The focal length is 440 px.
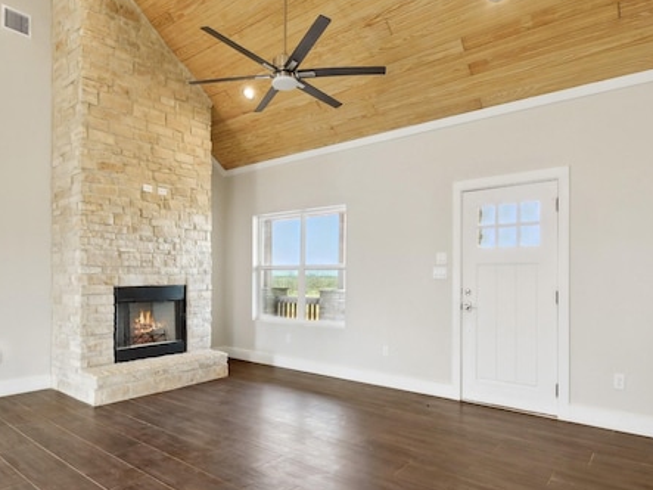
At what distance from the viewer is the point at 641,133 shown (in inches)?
142

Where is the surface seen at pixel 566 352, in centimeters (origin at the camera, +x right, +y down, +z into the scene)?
(208, 94, 378)

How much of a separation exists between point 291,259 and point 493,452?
3.80 meters

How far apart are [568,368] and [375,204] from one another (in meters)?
2.58

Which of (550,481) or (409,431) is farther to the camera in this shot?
(409,431)

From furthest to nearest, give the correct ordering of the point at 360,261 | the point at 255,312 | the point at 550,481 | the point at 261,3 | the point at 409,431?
the point at 255,312, the point at 360,261, the point at 261,3, the point at 409,431, the point at 550,481

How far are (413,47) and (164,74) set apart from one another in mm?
2919

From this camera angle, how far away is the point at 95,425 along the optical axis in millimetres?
3441

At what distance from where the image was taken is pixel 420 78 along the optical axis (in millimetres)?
4352

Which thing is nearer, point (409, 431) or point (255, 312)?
point (409, 431)

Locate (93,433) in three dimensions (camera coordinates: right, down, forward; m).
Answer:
(-1.84, 1.49, 3.28)

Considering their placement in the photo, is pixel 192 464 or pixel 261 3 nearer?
pixel 192 464

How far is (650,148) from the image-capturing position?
357 cm

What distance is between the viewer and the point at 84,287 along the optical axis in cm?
434

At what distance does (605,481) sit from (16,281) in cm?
538

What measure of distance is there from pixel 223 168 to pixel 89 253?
2905 millimetres

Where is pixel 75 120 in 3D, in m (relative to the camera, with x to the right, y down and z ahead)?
(-2.56, -1.25, 4.53)

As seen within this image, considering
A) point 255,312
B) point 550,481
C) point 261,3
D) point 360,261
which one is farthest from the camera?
point 255,312

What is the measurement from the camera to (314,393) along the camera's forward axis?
14.9 ft

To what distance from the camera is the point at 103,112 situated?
465 centimetres

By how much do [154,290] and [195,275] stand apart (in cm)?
59

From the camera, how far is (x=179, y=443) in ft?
10.2

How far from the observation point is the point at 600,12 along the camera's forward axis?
11.2ft
